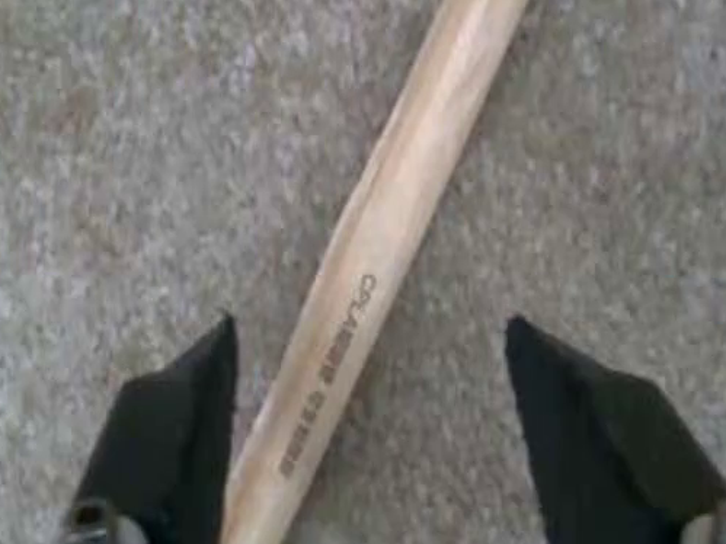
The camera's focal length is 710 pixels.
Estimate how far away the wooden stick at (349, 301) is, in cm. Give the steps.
Real span ≈ 1.6 cm
Opposite edges: (311, 284), (386, 319)
Apparent span = sqrt((386 - 311)^2 + (319 - 284)^2) = 83 px
Depth = focal length * real span / apparent span = 710 * 1.6 / 83 = 13.7 cm
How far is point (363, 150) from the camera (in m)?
0.152
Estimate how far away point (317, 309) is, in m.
0.141
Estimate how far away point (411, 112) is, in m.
0.137
